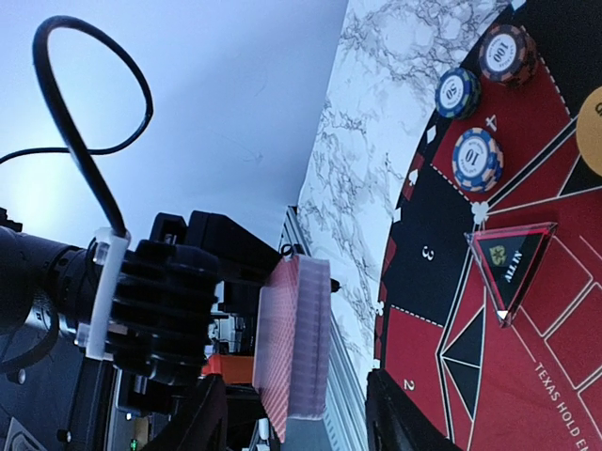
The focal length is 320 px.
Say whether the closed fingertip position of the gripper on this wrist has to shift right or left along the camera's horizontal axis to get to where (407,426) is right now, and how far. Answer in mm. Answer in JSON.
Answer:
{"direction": "right", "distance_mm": 25}

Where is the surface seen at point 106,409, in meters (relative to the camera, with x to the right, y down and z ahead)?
(-2.728, 2.723, 3.664)

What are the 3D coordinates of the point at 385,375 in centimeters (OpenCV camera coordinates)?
(2.7, 4.5, 8.5)

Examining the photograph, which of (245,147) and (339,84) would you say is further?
(245,147)

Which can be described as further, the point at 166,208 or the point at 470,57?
the point at 166,208

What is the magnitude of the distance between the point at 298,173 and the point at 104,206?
0.596 meters

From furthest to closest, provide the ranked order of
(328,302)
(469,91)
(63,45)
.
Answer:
(63,45) > (469,91) > (328,302)

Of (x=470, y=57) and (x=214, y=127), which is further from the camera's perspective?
(x=214, y=127)

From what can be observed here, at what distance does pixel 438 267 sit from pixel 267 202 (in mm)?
498

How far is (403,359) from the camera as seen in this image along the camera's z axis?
0.262 meters

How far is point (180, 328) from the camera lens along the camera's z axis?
68 millimetres

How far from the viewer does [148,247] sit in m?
0.078

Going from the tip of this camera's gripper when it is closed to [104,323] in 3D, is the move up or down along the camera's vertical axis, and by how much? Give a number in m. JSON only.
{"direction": "up", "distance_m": 0.025}

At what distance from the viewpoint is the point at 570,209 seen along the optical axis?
128 millimetres

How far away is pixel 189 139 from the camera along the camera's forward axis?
57.7 centimetres

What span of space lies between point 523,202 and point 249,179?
0.548 m

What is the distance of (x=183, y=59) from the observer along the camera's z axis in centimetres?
48.6

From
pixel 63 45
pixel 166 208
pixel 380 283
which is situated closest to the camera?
pixel 380 283

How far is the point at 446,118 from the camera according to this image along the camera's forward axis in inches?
9.20

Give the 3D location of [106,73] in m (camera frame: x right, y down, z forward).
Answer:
(-0.331, -0.265, 0.469)

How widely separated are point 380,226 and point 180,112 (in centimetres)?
41.6

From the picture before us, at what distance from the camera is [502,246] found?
0.170 metres

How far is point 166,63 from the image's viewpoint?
19.00 inches

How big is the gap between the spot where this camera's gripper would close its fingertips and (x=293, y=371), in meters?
0.013

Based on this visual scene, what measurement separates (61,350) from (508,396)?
525.4 centimetres

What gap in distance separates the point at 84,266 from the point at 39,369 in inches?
185.73

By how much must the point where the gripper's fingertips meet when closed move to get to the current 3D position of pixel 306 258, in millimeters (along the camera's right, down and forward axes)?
(4, -38, 29)
